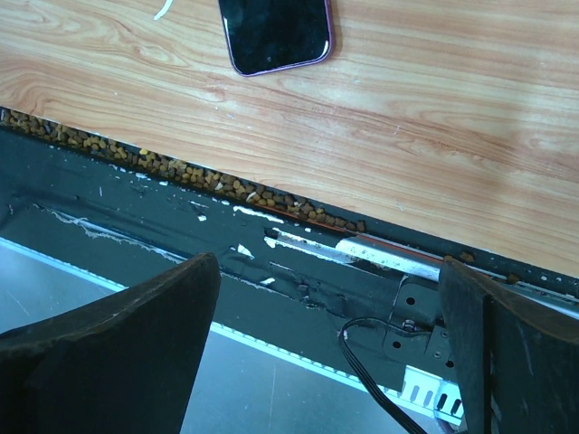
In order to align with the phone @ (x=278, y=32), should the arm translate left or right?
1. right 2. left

2

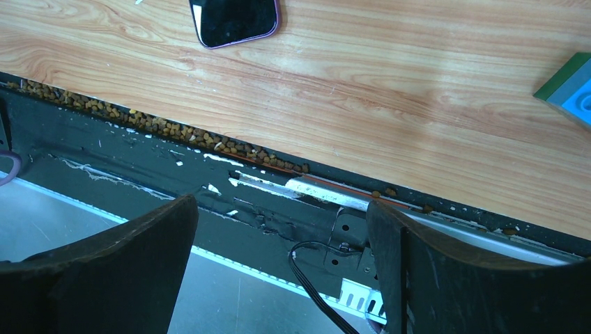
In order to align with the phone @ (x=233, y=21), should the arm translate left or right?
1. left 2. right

1

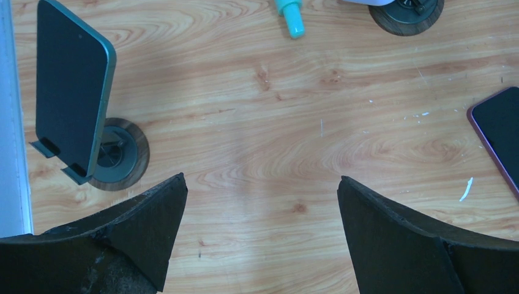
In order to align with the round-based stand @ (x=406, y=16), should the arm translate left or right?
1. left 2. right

2

